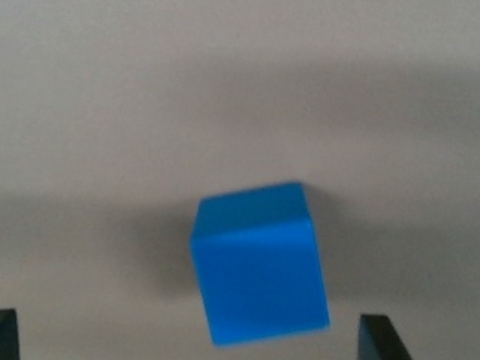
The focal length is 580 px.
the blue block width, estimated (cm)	5
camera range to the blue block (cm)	23
